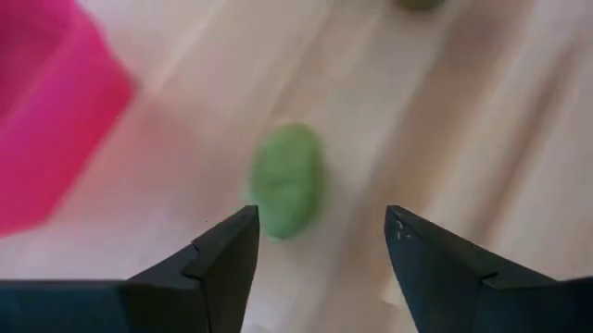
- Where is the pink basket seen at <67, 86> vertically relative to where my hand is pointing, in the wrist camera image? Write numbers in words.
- up by four centimetres
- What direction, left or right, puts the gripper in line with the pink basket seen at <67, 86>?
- left
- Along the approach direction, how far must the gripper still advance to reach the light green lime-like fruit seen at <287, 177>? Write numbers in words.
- four centimetres
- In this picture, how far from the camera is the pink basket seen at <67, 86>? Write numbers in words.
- thirteen centimetres
